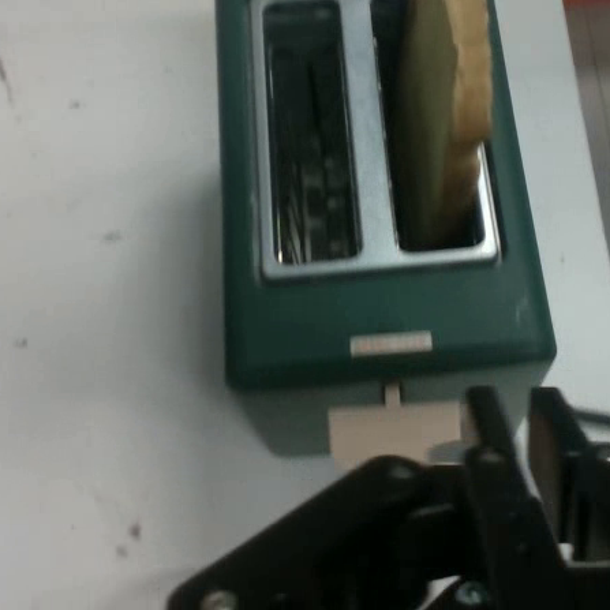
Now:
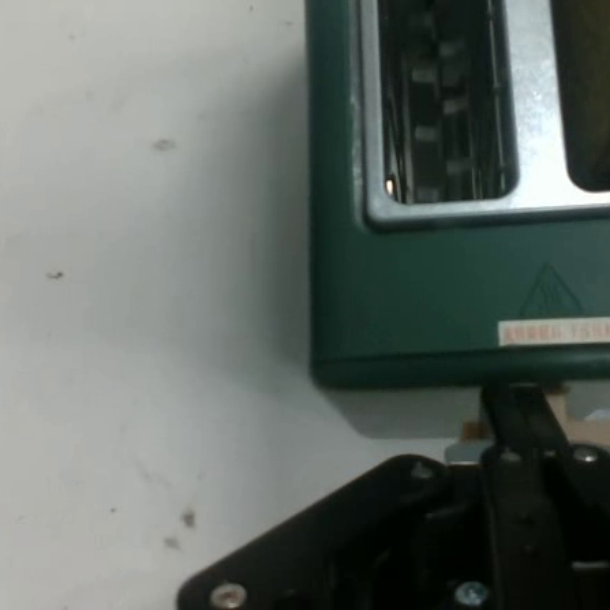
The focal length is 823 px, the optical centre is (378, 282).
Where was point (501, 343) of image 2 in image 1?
[352, 353]
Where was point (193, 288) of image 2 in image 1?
[136, 350]
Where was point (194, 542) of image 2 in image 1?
[141, 550]
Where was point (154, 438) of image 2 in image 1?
[105, 471]
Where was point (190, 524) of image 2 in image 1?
[136, 536]
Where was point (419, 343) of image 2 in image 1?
[300, 356]
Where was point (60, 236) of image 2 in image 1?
[25, 312]
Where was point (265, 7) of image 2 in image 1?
[193, 129]
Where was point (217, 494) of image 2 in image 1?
[157, 513]
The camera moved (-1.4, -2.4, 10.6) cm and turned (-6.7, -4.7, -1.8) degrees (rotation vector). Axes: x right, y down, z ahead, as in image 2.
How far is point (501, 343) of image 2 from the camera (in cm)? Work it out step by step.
In image 1: (352, 353)
Lens distortion: small
With the camera's turn undone = (352, 353) rotated by (6.7, 4.7, 1.8) degrees = (419, 257)
Parallax in y = 257 − 343 = -86 px
Pixels from centre = 257 − 282 = -25 px
Depth = (focal length × move down − pixels from centre × move ahead) / parallax = (823 × (-2.4) − (-25) × 10.6) / (-86) = (-1975.2 − (-265)) / (-86) = -1710.2 / (-86) = 19.9 cm
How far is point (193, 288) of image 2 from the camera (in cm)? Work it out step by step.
In image 1: (136, 350)
Lens distortion: small
With the camera's turn undone = (136, 350) rotated by (6.7, 4.7, 1.8) degrees = (208, 247)
Parallax in y = 247 − 288 = -41 px
Pixels from centre = 247 − 282 = -35 px
Depth = (focal length × move down − pixels from centre × move ahead) / parallax = (823 × (-2.4) − (-35) × 10.6) / (-41) = (-1975.2 − (-371)) / (-41) = -1604.2 / (-41) = 39.1 cm
